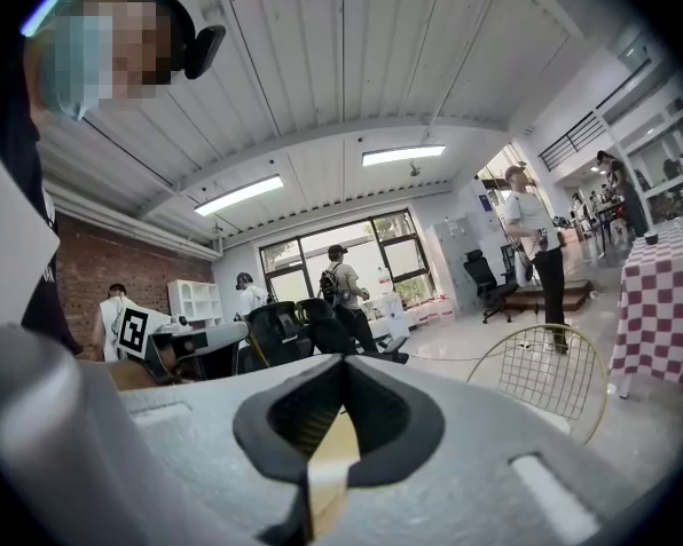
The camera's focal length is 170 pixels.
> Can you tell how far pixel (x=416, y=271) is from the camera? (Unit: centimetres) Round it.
379 cm
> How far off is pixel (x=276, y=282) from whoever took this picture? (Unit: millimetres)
3855 mm
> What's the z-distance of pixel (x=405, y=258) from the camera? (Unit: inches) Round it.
151 in
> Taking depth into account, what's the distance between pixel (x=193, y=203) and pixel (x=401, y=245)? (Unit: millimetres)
4143 mm
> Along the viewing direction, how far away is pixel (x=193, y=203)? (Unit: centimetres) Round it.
211 cm
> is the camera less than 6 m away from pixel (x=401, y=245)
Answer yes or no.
yes
